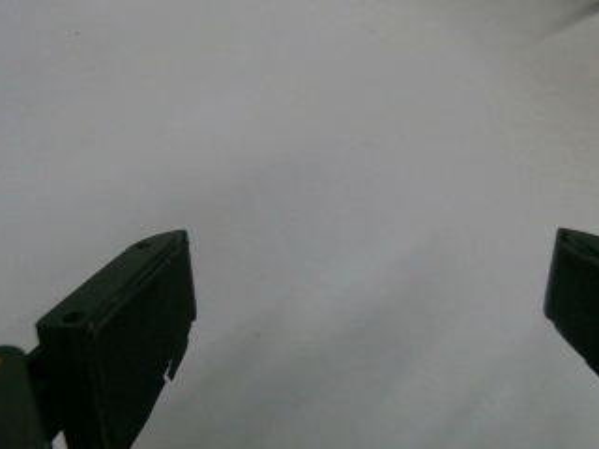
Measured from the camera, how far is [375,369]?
0.390 ft

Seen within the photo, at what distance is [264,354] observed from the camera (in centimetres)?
12.1

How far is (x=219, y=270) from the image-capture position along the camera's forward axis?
0.450 ft

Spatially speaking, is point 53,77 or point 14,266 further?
point 53,77

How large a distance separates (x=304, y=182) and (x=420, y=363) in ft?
0.262

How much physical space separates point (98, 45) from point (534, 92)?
0.227 meters

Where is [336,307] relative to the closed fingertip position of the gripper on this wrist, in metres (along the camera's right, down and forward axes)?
(-0.006, 0.020, 0.019)

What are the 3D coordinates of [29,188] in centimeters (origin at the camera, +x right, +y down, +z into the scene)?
(-9.9, -1.3, 15.5)

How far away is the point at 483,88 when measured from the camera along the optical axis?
0.671 feet

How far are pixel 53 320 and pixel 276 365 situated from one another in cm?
7.0

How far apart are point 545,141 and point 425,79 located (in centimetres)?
6.7

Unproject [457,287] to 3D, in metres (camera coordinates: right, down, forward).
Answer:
(0.054, 0.022, 0.136)

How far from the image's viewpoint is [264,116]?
184 mm

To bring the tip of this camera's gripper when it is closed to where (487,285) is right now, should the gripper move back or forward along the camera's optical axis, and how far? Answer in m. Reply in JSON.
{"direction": "forward", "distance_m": 0.025}

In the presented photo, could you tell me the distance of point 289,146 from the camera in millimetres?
173

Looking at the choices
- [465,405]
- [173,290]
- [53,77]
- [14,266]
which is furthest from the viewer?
[53,77]

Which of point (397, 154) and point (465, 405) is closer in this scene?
point (465, 405)

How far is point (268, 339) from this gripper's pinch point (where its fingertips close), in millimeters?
41

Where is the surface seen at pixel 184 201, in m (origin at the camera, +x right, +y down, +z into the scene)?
(-0.042, -0.009, 0.154)

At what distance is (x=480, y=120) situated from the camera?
0.189 m

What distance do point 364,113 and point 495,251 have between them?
0.087 m

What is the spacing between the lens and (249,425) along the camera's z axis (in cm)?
10.9

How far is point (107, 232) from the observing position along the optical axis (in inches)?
5.69

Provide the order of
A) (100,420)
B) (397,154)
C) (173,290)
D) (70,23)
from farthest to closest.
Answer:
1. (70,23)
2. (397,154)
3. (173,290)
4. (100,420)

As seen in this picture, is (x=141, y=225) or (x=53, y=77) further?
(x=53, y=77)

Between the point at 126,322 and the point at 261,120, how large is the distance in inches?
5.15

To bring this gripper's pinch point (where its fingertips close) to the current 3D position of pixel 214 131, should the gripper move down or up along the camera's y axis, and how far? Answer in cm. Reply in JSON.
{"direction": "up", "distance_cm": 4.6}
